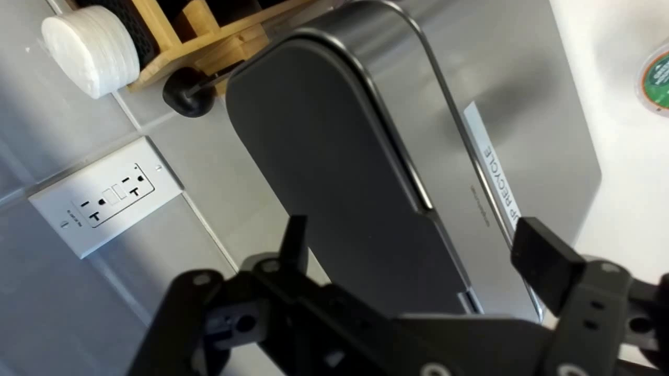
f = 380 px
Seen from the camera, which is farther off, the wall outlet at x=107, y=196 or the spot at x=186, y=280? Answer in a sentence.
Measured from the camera, the farther of the wall outlet at x=107, y=196 and the spot at x=186, y=280 is the wall outlet at x=107, y=196.
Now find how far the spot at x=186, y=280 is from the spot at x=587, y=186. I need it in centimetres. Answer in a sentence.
A string stretched from the spot at x=587, y=186 to the spot at x=186, y=280 would measure 31.6 cm.
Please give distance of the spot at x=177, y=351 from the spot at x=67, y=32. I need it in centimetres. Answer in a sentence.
Measured point to point, the spot at x=177, y=351 and the spot at x=67, y=32 are 30.2 cm apart.
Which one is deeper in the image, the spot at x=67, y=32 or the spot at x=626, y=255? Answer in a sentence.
Of the spot at x=626, y=255 and the spot at x=67, y=32, the more distant from the viewpoint is the spot at x=626, y=255.
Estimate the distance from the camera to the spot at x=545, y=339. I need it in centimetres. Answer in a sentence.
The depth of the spot at x=545, y=339 is 8.0 cm.
